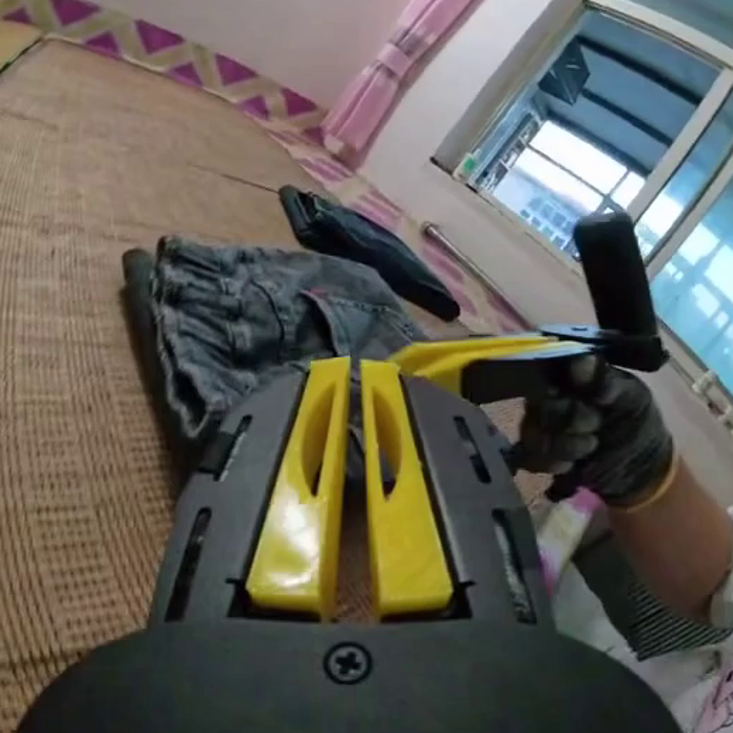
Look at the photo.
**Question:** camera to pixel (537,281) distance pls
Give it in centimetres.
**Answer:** 139.1

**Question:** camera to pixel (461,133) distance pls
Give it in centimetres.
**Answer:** 156.6

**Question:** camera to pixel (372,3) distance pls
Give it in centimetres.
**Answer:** 144.6

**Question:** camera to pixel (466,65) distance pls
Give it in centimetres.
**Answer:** 147.1

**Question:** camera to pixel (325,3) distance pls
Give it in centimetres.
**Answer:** 137.9

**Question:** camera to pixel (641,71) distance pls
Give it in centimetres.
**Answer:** 200.4

